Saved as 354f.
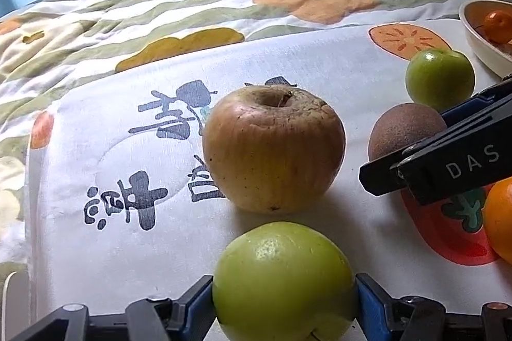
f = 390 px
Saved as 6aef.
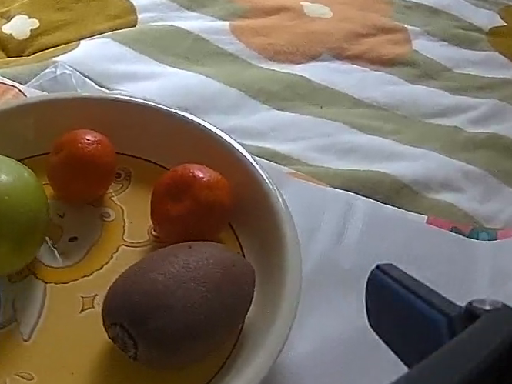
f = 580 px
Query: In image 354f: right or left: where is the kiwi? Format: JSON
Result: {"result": "right"}
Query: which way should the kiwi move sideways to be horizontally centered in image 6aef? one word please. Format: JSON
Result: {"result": "right"}
